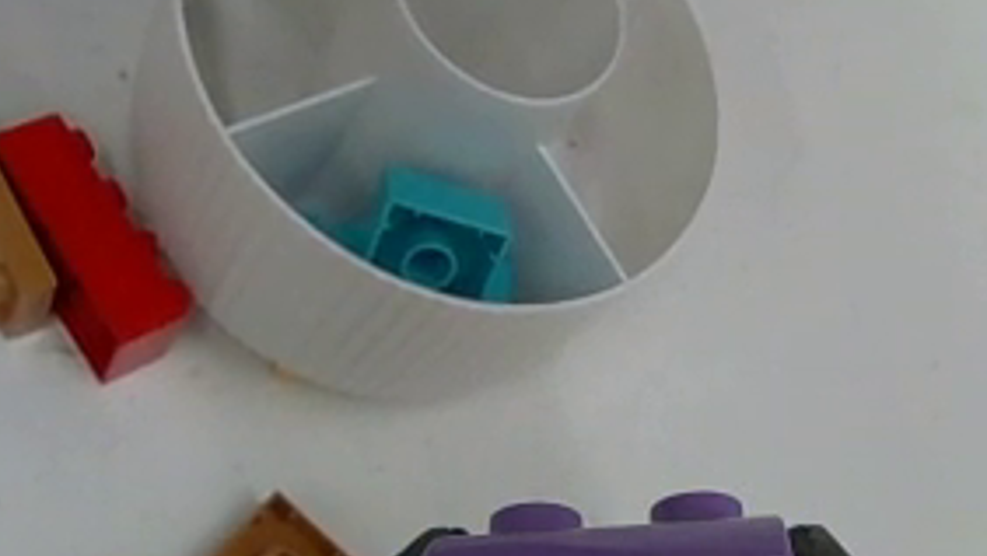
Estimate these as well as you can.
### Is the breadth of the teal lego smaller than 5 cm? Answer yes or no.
yes

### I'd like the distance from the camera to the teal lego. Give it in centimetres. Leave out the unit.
33.4

